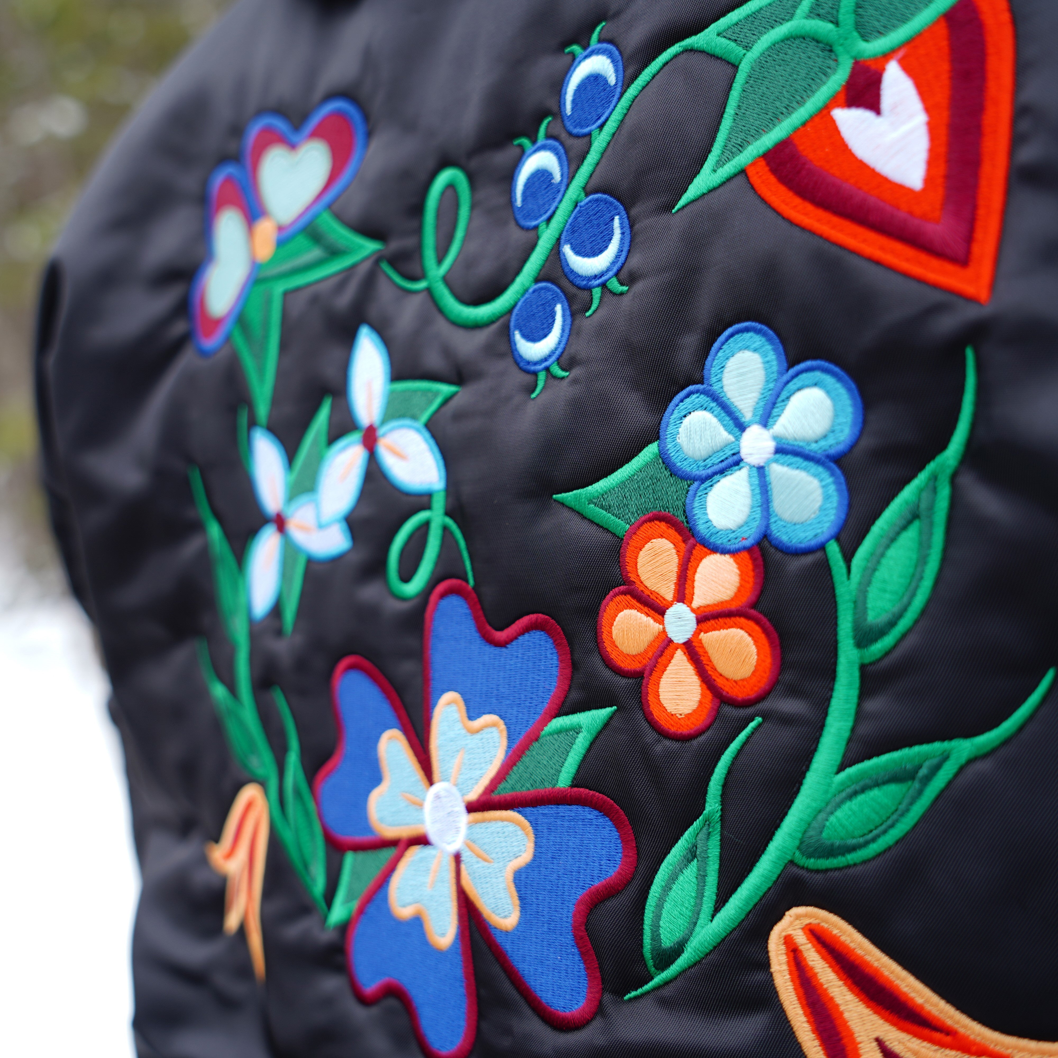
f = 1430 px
Operator: Looking at this photo, what's the depth of the green vine loop at pixel (x=429, y=550) (millimeters)?
Robot: 499
Operator: Give me the range from the camera to the embroidered flower at pixel (x=269, y=205). (in millimeters)
Robot: 577
Operator: Report the longest visible dimension of the green embroidered leaf at pixel (x=907, y=546). (in millimeters)
Robot: 89
Operator: Tell me how far into the scene the green embroidered leaf at pixel (x=907, y=546) sits, measured from the camera. (in millimeters)
Robot: 388
